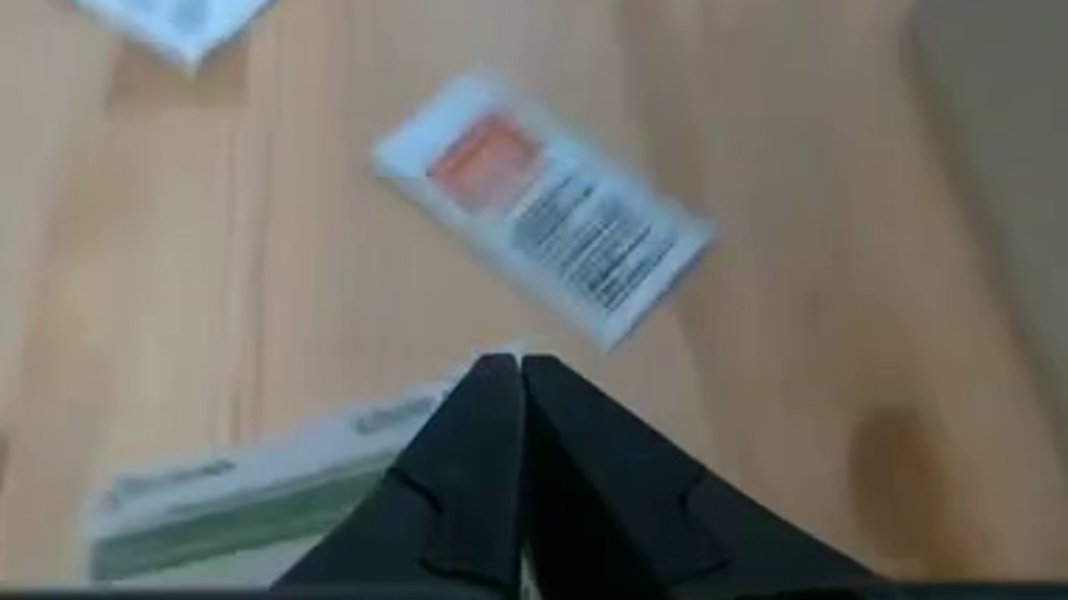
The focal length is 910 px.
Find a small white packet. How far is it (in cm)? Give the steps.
Location: (559, 217)
Opposite edges: (424, 107), (663, 292)
Apparent size = sqrt((663 - 424)^2 + (292 - 107)^2) = 302 px
Real size: about 6.4 cm
Distance from the camera = focal length * real size / apparent size = 910 * 6.4 / 302 = 19.3 cm
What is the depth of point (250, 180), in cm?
18.8
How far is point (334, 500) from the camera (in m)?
0.16
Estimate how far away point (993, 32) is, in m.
0.17
